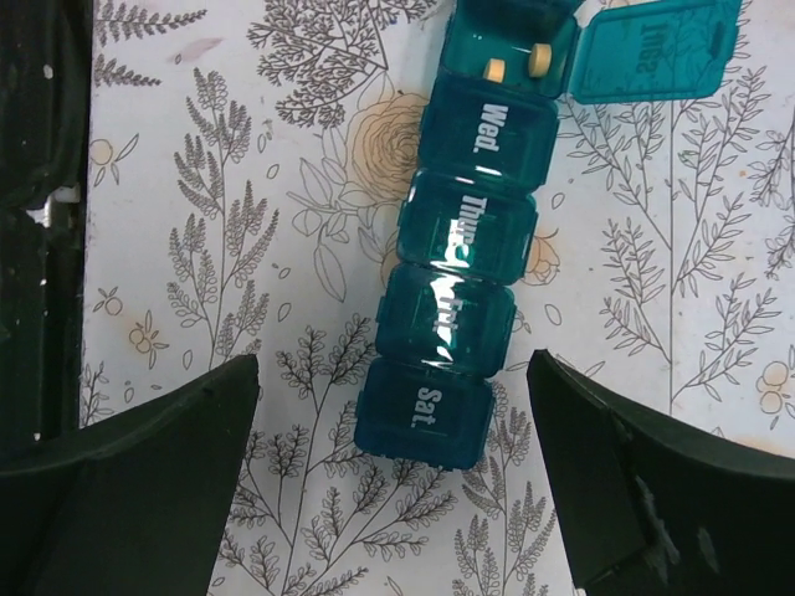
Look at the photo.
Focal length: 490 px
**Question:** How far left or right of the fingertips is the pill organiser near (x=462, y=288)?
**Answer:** Right by 20 mm.

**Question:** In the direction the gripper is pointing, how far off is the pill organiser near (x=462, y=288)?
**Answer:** Around 15 mm.

